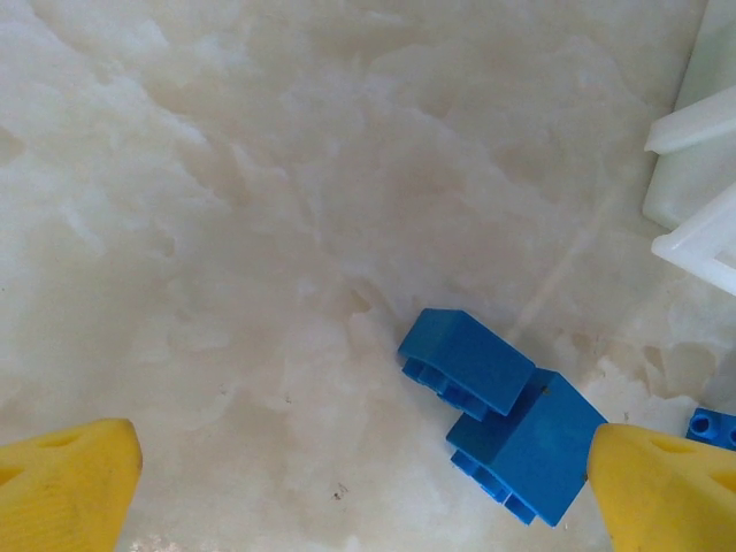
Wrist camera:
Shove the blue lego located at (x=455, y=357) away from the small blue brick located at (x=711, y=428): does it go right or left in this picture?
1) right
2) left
2

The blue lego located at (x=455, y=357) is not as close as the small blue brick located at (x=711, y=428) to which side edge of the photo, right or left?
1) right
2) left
1

